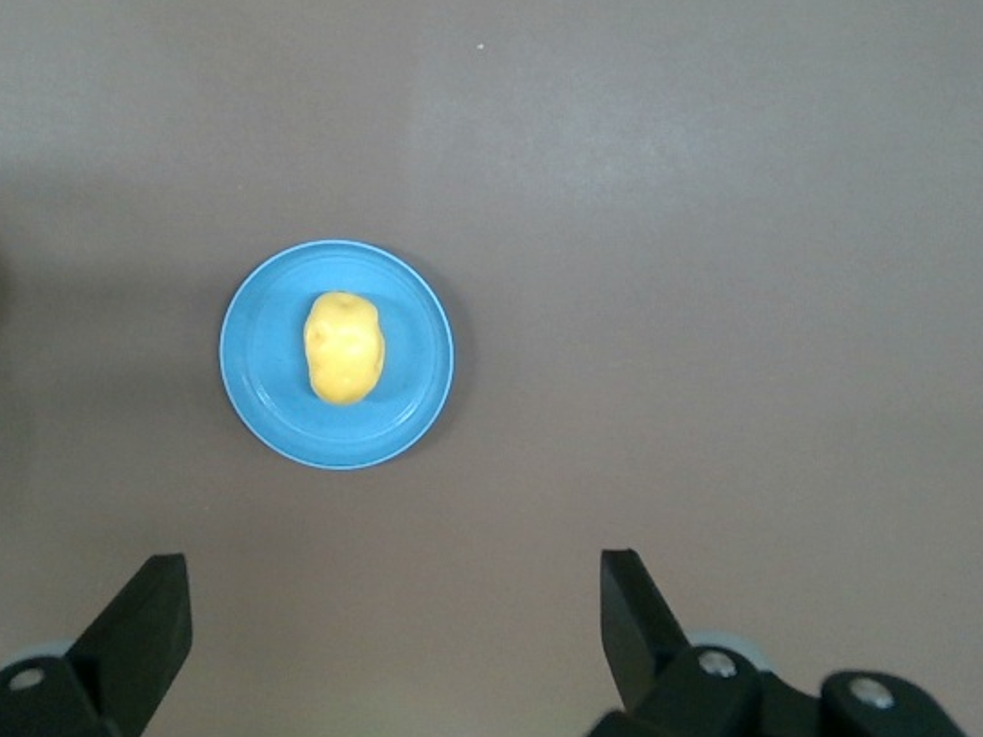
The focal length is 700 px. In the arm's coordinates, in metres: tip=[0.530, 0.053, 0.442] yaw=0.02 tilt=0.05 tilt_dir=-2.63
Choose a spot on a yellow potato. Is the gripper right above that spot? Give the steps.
Yellow potato: pixel (342, 333)
Going straight down, the gripper lands at: (446, 307)
Error right in the image ≈ -0.081 m
Error up in the image ≈ -0.012 m
Image right, in the arm's axes = (cos(yaw), sin(yaw)) = (cos(0.02), sin(0.02)) = (1.000, 0.020)
Image up, in the arm's axes = (-sin(yaw), cos(yaw)) = (-0.020, 1.000)
Move = error right × image right + error up × image up = -0.081 × (1.000, 0.020) + (-0.012) × (-0.020, 1.000) = (-0.081, -0.014) m
Goal = tip + move = (0.530, 0.053) + (-0.081, -0.014) = (0.449, 0.039) m
Length of the move = √((-0.081)² + (-0.014)²) = 0.082 m
Lined up (within 0.02 m)? 0.082 ≥ 0.02, so no
